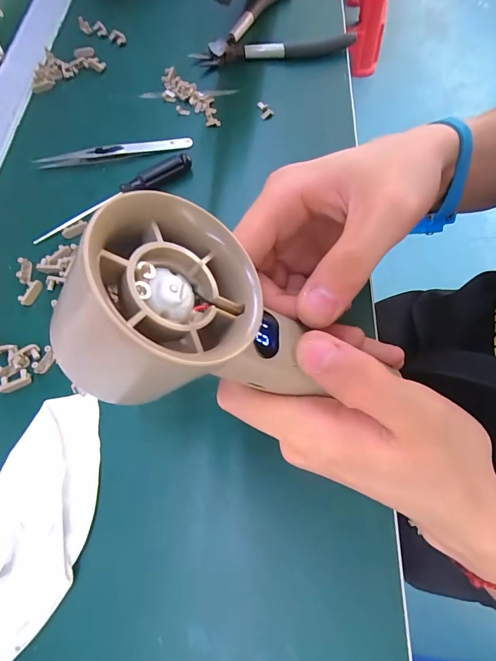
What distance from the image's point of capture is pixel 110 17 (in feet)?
1.17

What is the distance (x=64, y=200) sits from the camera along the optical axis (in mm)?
277

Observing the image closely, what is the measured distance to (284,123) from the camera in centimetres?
31.6

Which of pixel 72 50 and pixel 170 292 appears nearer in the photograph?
pixel 170 292

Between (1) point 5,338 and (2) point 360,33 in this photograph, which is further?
(2) point 360,33

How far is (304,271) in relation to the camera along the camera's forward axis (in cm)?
19.7

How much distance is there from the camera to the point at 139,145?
0.29 m

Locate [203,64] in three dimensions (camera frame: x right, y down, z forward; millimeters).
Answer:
(-43, -252, 333)

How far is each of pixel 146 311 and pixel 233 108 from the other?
0.29 m

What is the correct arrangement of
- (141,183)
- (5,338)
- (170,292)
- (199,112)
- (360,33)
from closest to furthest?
1. (170,292)
2. (5,338)
3. (141,183)
4. (199,112)
5. (360,33)

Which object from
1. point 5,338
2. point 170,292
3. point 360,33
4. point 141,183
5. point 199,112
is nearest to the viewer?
point 170,292

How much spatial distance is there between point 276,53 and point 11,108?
250 mm

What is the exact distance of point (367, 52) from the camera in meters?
1.31

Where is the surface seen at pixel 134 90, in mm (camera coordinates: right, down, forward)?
(-105, -224, 326)

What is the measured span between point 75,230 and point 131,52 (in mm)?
215

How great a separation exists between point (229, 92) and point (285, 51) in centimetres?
6.8

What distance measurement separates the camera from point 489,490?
0.486 ft

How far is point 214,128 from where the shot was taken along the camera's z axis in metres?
0.30

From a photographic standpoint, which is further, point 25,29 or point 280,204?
point 25,29

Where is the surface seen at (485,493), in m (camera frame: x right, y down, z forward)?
(0.103, 0.070, 0.148)

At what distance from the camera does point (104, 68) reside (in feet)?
1.10

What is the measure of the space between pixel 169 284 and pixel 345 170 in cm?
9.6

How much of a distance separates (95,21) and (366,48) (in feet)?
4.38
